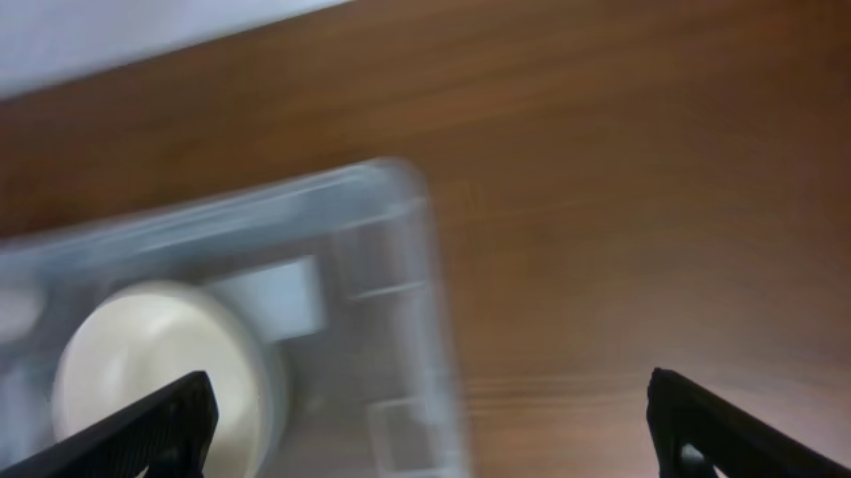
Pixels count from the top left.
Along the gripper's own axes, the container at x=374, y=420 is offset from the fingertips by two inches to the left, ten inches down and nine inches forward.
